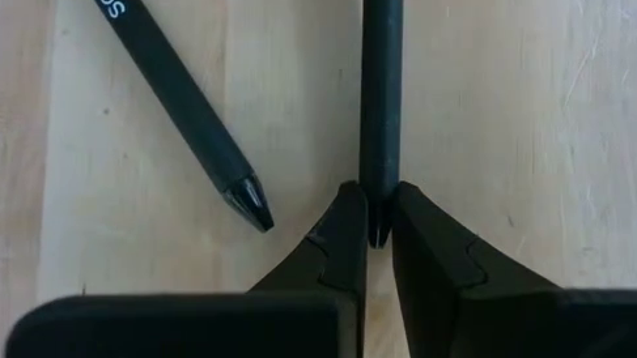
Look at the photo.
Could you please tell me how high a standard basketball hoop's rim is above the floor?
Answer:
10 feet, about 3.05 metres
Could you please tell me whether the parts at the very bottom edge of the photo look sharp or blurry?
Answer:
The dark parts at the very bottom edge look blurry.
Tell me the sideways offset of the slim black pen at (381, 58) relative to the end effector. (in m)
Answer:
left: 0.003 meters
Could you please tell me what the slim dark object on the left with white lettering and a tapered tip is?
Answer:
It is a black pen.
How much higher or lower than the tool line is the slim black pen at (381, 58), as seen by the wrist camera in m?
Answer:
up: 0.040 meters
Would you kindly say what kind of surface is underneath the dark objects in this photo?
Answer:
They are above a pale, wooden-looking surface.
